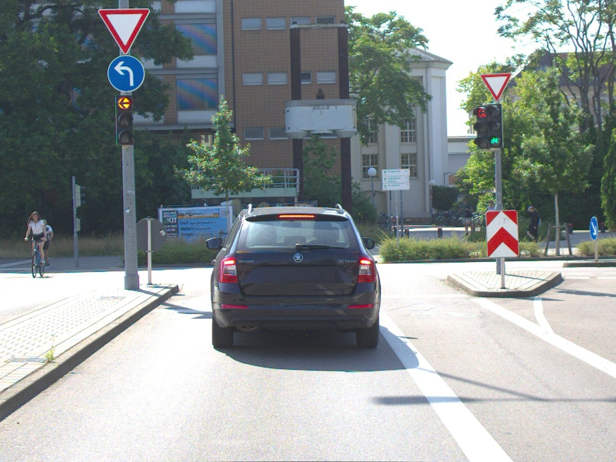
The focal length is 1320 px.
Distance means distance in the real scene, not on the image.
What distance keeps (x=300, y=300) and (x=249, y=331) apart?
3.37 feet

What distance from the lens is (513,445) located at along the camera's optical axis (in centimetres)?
818

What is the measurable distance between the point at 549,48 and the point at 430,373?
69201 millimetres

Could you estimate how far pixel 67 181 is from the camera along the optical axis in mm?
60666

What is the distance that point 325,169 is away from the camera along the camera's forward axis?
7139cm

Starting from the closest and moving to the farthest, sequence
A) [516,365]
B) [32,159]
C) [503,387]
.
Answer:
[503,387] < [516,365] < [32,159]

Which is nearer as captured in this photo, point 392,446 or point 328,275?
point 392,446

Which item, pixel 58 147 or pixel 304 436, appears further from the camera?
pixel 58 147

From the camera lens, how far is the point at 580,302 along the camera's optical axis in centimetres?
1959

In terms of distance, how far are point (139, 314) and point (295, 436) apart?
26.6ft

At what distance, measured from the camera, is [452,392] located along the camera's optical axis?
10.7 metres

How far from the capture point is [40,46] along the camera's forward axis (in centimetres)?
5766

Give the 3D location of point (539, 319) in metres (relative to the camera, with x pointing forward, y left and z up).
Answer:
(17.09, -3.00, -1.14)

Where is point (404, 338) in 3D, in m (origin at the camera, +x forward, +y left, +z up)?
(14.69, -1.07, -1.20)

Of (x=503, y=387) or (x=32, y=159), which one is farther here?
(x=32, y=159)

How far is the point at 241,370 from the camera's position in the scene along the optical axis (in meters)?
11.8

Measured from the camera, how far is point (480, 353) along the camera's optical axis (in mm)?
13457

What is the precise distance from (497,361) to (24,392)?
16.2 feet

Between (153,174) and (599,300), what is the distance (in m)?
43.5

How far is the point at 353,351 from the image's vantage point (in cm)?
1346

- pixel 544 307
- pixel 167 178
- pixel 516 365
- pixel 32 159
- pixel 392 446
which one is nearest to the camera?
pixel 392 446

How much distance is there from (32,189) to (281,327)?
48111 millimetres

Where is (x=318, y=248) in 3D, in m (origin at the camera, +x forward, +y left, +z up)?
(12.76, -0.10, -0.16)
